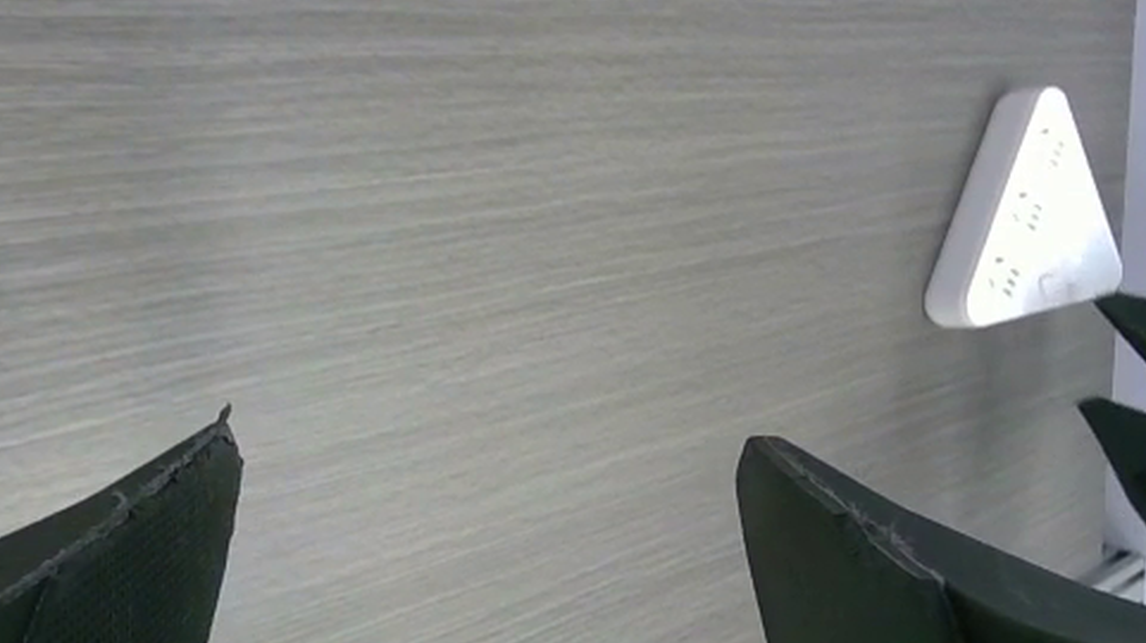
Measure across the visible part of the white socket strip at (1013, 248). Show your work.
Physical size: about 11.1 cm
Opposite edges: (985, 133), (1030, 313)
Size in pixels = sqrt((1030 - 985)^2 + (313 - 133)^2) = 186 px
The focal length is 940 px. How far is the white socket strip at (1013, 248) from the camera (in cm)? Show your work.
Depth = focal length * physical size / size in pixels = 940 * 11.1 / 186 = 56.1 cm
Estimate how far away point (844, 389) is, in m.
0.515
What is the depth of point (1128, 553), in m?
0.761
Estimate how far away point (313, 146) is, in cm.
33.1
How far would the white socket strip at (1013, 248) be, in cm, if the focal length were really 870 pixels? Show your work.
Depth = focal length * physical size / size in pixels = 870 * 11.1 / 186 = 51.9 cm
